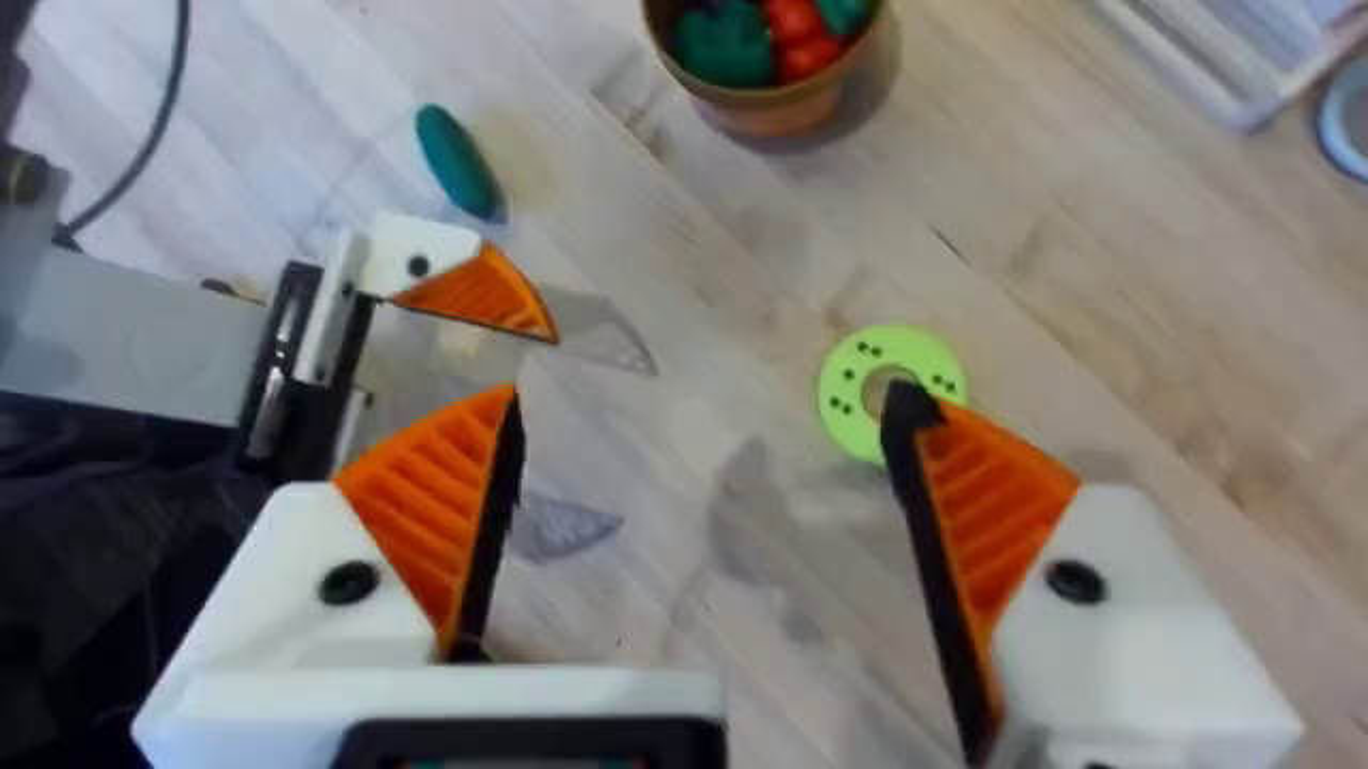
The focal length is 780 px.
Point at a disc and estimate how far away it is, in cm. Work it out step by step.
Position in the image: (885, 353)
Opposite edges: (828, 428), (943, 343)
Apparent span = sqrt((943 - 828)^2 + (428 - 343)^2) = 143 px
True span ≈ 8.6 cm
Distance from the camera = focal length * true span / apparent span = 780 * 8.6 / 143 = 46.9 cm
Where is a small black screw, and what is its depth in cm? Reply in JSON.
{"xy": [349, 584], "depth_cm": 16.5}
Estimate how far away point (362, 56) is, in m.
0.578
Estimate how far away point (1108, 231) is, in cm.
47.8
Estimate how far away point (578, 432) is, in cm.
52.7
